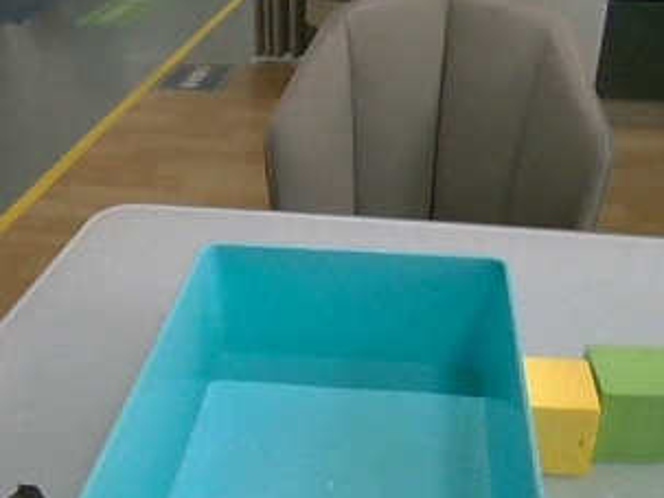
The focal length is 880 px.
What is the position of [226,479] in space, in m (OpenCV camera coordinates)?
(-0.074, 0.161, 0.600)

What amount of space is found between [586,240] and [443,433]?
41.4cm

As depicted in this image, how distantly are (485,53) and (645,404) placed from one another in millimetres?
541

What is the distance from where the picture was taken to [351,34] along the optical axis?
1.026 meters

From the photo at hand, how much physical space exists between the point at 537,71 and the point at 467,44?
0.278ft

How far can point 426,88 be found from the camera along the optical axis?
3.410 feet

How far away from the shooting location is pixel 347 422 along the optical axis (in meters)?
0.658

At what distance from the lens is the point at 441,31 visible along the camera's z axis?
1.031 meters

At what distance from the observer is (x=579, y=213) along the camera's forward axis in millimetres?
1020

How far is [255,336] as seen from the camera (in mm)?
726

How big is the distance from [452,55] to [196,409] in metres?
0.563

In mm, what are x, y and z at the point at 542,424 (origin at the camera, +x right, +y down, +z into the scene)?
(142, 118, 583)

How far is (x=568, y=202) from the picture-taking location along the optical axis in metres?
1.027

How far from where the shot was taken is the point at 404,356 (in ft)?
2.354

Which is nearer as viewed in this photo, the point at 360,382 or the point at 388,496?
the point at 388,496

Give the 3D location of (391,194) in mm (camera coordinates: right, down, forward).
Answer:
(71, -64, 1071)

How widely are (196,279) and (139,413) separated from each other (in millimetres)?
152

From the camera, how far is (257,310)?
714mm

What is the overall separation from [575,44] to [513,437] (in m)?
0.609
